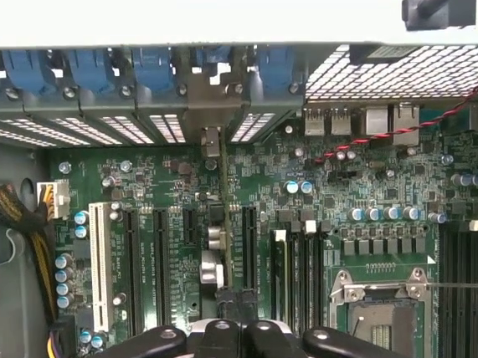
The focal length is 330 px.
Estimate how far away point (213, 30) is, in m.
0.08
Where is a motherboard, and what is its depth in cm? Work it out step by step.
Pixel: (332, 238)
Endpoints: (56, 251), (441, 239)
Size in the image = √((441 − 56)² + (251 − 239)²) = 385 px
Actual size ≈ 27.5 cm
Distance = focal length × actual size / size in the image = 330 × 27.5 / 385 = 23.6 cm
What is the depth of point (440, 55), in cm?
13.2
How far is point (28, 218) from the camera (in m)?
0.17
